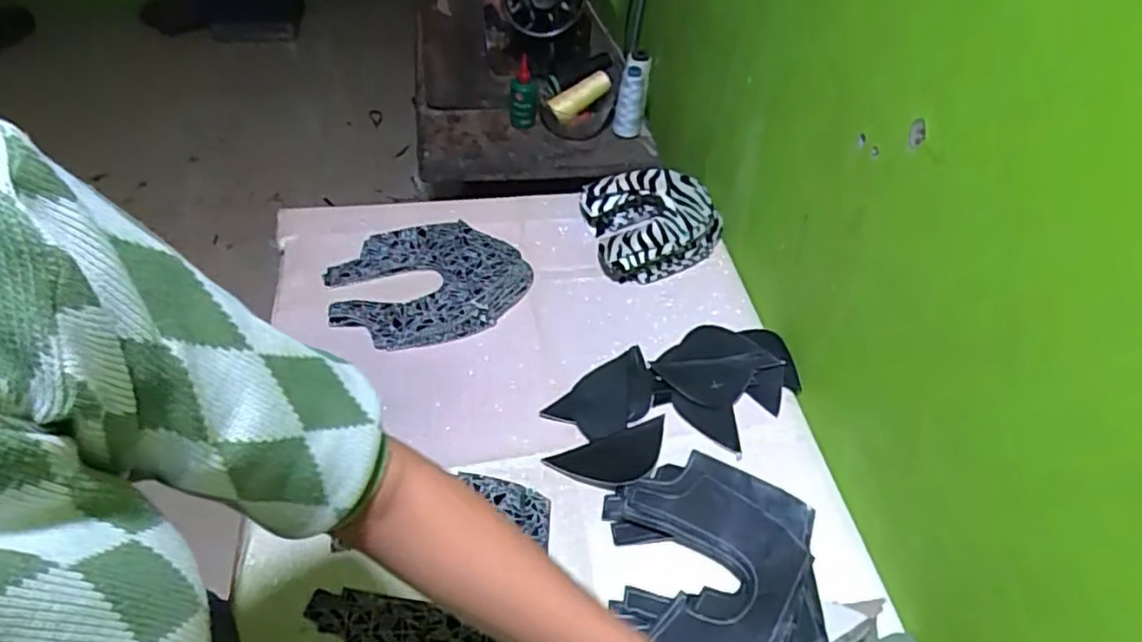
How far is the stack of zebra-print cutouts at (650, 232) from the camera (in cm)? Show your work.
Edge pixels: (583, 217), (721, 217)
Real size ≈ 19.0 cm
Size in pixels = 721 - 583 = 138 px
Focal length ≈ 660 px
Distance from the camera = focal length · real size / size in pixels = 660 · 19.0 / 138 = 90.9 cm
